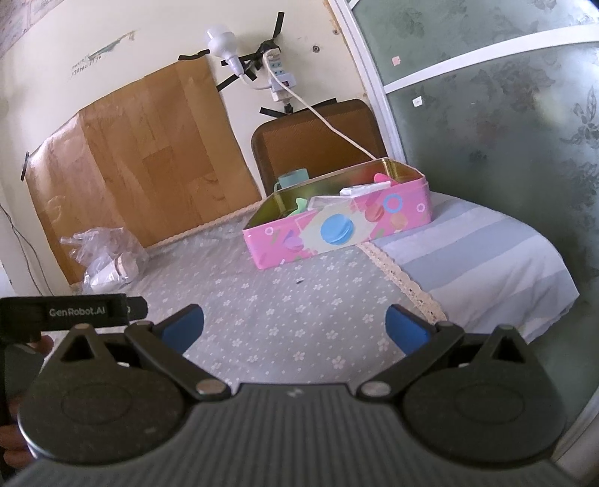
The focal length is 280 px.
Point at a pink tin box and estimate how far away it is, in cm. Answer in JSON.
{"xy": [337, 229], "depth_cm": 39.2}
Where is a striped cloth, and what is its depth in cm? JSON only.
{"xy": [479, 259], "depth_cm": 26.1}
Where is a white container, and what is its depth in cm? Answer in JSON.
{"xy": [105, 277], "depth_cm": 63.3}
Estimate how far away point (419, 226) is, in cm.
37.6
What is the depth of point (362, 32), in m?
0.591
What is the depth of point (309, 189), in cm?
67.7
